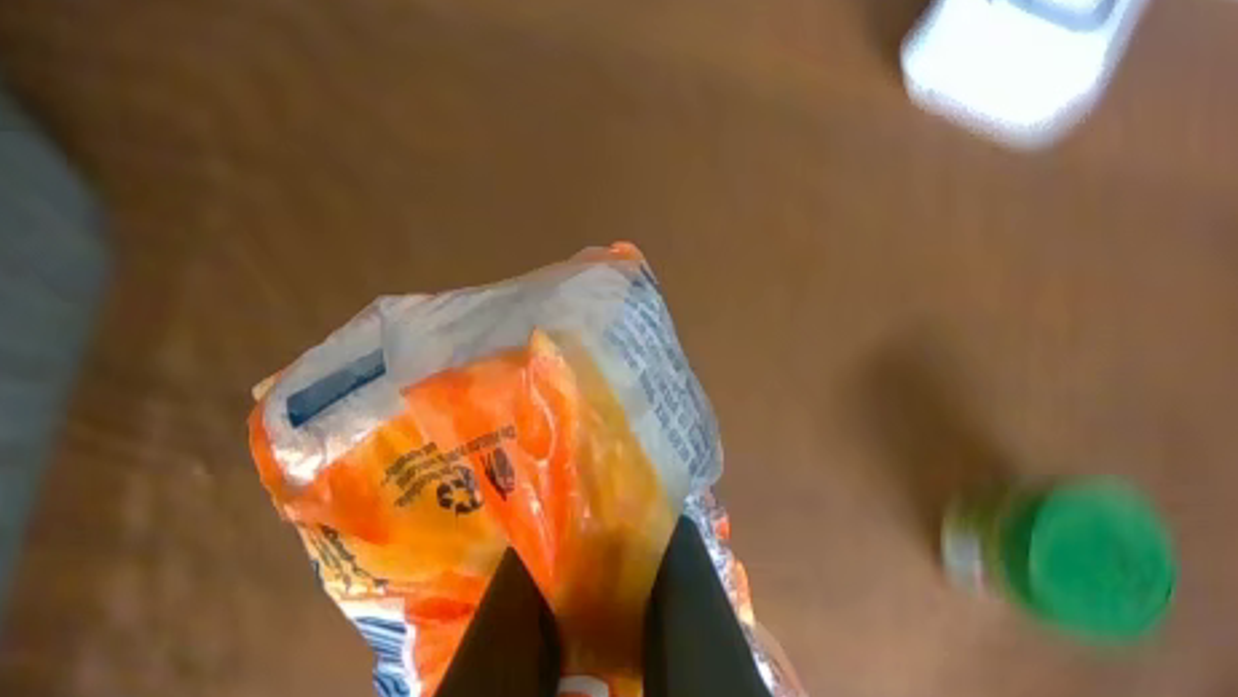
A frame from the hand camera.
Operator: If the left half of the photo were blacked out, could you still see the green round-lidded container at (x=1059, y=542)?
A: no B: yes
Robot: B
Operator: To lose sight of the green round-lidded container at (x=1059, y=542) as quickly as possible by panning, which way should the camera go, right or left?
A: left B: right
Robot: A
